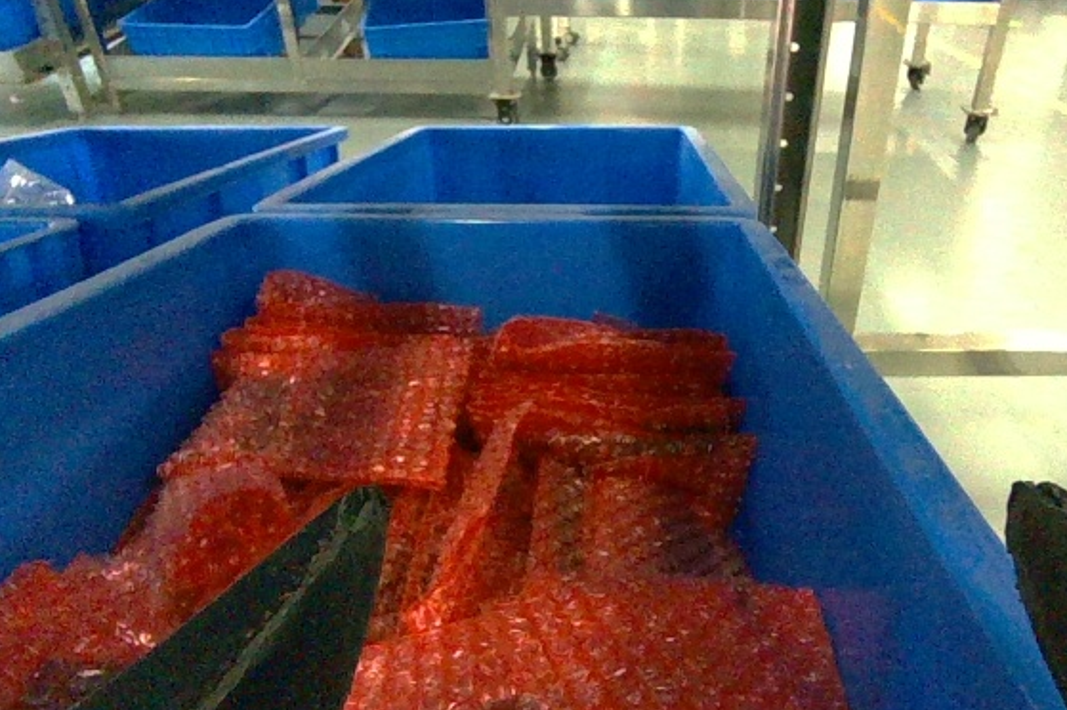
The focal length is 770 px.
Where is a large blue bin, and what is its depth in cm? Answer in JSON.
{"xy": [438, 170], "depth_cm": 95.3}
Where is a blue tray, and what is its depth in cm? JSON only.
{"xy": [39, 250], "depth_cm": 46.3}
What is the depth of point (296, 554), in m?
0.082
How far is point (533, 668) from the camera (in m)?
0.228
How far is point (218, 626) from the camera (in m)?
0.072
